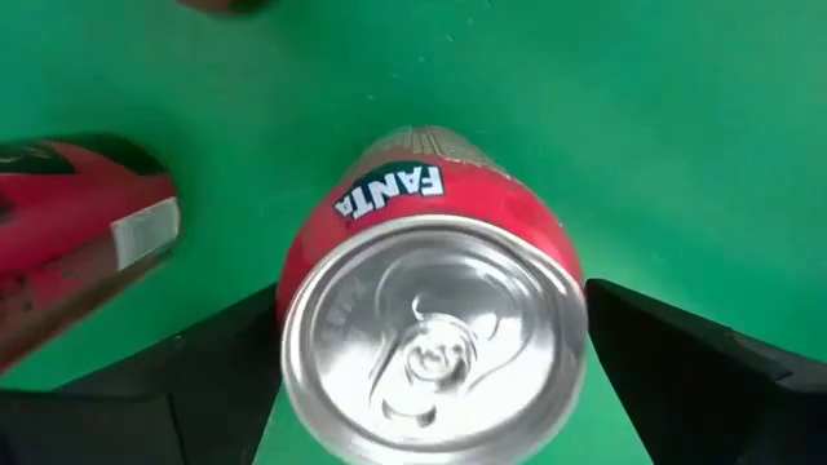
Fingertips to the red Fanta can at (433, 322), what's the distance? About 3.3 centimeters straight-line.
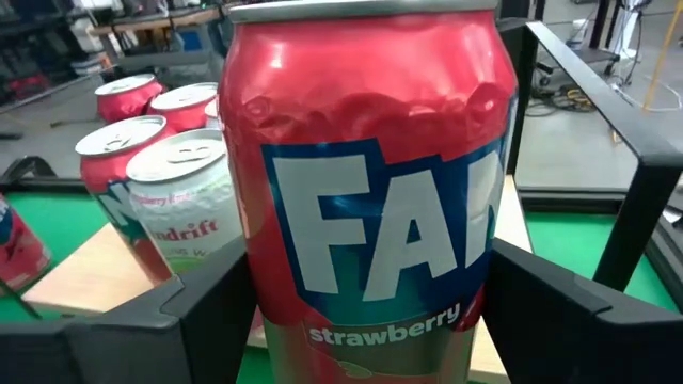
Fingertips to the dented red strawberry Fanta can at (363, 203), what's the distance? About 5.2 centimeters straight-line.
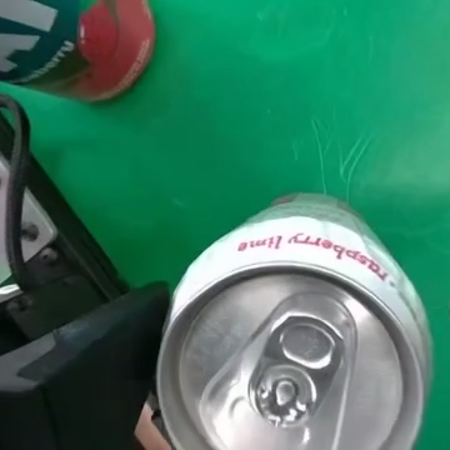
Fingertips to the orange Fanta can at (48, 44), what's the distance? About 11.6 centimeters straight-line.
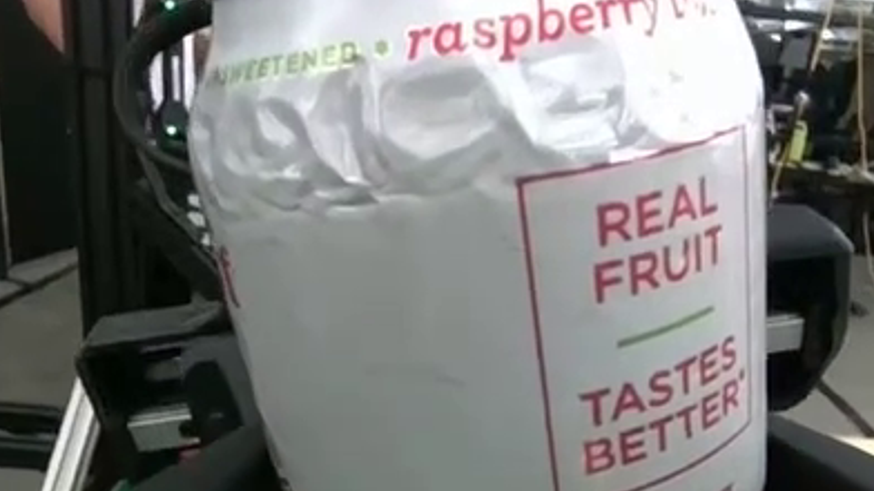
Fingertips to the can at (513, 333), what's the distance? About 4.4 centimeters straight-line.
